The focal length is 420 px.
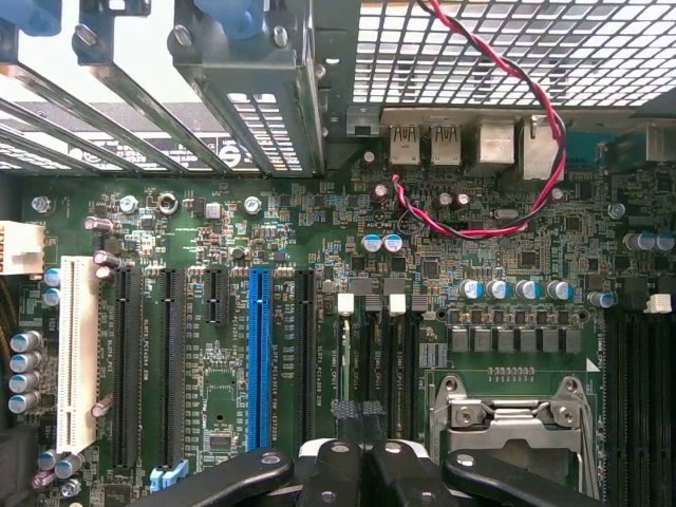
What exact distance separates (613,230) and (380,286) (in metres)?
0.11

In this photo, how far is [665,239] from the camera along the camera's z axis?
7.42 inches

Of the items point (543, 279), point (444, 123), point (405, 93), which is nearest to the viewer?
point (405, 93)

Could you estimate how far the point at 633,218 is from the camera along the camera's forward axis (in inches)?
7.71

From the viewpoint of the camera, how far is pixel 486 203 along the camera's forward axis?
19.6cm

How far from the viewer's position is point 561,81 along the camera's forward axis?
13.9 centimetres

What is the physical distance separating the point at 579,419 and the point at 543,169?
11.7cm

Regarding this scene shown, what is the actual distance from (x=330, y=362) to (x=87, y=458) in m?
0.12

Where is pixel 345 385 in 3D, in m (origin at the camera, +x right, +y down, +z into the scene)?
(0.004, 0.058, 0.190)

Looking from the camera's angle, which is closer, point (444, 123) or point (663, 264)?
point (444, 123)

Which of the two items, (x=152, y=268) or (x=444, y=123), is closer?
(x=444, y=123)

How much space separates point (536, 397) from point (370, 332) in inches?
3.30

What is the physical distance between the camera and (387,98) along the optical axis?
0.16 meters

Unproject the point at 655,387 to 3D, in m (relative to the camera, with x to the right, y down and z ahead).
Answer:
(0.148, 0.060, 0.192)

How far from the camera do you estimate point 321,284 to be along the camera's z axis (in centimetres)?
19.5

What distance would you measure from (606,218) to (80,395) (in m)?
0.26

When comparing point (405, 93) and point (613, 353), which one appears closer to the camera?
point (405, 93)

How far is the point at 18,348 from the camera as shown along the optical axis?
18.7 cm

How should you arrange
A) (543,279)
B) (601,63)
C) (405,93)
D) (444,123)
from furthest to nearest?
(543,279), (444,123), (405,93), (601,63)

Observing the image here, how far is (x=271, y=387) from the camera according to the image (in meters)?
0.19

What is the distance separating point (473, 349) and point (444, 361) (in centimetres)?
1.5

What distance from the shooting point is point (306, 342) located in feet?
0.62

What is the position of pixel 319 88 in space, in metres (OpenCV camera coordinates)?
(-0.006, -0.056, 0.138)
